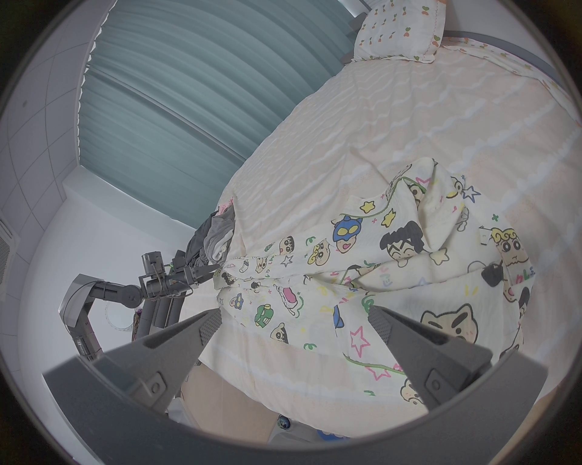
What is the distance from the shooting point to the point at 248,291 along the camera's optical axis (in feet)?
1.087

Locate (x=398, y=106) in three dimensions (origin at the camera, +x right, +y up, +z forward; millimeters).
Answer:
(230, 271, 234)

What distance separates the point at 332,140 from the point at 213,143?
4.991ft

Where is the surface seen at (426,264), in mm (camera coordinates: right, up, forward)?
(144, -33, 132)

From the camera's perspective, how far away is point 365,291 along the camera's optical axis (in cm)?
14.8

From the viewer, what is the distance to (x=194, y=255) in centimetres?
82.8

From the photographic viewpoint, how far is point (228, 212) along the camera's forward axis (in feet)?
2.421

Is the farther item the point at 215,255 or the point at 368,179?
the point at 215,255

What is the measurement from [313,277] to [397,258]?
0.110m

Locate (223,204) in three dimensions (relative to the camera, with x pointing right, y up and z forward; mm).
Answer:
(-385, 162, 854)

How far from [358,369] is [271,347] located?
15.3 cm

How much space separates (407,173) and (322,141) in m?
0.344

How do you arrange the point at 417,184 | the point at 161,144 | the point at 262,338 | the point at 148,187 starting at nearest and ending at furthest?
the point at 417,184, the point at 262,338, the point at 161,144, the point at 148,187

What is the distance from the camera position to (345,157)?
281mm

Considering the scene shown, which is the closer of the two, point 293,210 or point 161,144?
point 293,210

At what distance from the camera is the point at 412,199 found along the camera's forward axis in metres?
0.131

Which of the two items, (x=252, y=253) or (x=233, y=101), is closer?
(x=252, y=253)

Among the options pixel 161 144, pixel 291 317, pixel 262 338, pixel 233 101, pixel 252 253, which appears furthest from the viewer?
pixel 161 144

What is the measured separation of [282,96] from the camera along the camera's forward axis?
3.616ft

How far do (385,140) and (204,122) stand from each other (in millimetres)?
1675

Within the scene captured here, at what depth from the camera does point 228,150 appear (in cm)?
146.9

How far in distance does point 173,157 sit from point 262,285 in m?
2.033

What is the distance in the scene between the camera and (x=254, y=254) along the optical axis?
39.7 centimetres
